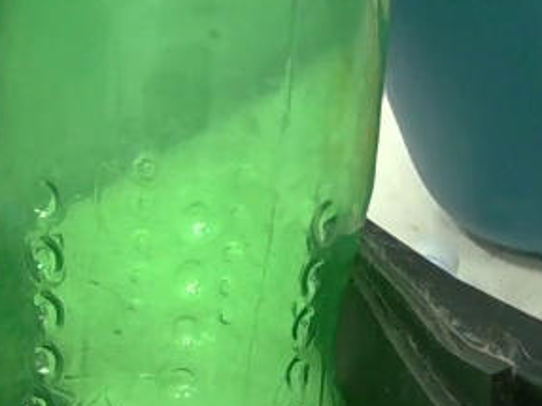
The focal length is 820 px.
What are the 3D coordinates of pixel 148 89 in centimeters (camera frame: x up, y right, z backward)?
(1.4, -1.5, -10.1)

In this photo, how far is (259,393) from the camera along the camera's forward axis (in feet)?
0.363

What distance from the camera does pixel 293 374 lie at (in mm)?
113

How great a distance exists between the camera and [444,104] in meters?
0.473

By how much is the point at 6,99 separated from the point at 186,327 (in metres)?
0.038

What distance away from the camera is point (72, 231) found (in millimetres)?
105

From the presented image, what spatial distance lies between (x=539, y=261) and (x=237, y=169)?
47.1 centimetres

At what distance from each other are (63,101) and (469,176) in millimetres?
427

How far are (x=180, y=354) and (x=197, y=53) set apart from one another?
38 millimetres

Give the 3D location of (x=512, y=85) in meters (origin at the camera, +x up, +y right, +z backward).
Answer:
(0.061, 0.123, -0.439)

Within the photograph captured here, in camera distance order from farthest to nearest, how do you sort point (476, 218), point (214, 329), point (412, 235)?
point (412, 235) → point (476, 218) → point (214, 329)

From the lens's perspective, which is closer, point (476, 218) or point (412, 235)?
point (476, 218)

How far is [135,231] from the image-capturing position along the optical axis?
10.4cm

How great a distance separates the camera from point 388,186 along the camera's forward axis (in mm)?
659

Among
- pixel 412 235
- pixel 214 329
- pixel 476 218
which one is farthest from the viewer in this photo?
pixel 412 235

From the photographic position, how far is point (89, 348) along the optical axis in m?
0.106

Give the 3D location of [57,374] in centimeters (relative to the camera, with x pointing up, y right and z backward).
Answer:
(-2.2, -2.8, -10.7)

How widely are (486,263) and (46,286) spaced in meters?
0.482

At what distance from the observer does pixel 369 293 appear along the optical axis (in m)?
0.117

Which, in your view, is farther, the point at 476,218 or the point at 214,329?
the point at 476,218

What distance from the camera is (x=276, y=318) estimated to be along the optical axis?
11.1 centimetres

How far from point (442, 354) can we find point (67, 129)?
5.2 cm
